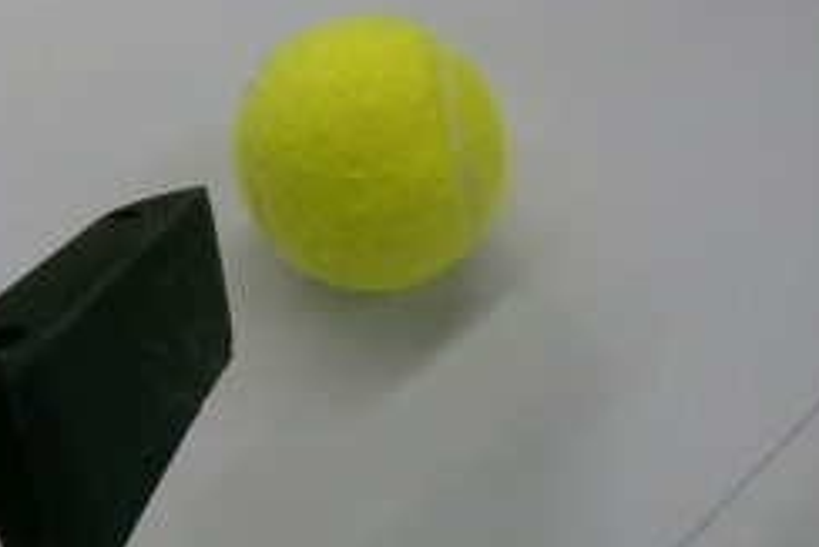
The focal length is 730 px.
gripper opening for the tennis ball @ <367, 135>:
0.060 m
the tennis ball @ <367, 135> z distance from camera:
0.148 m
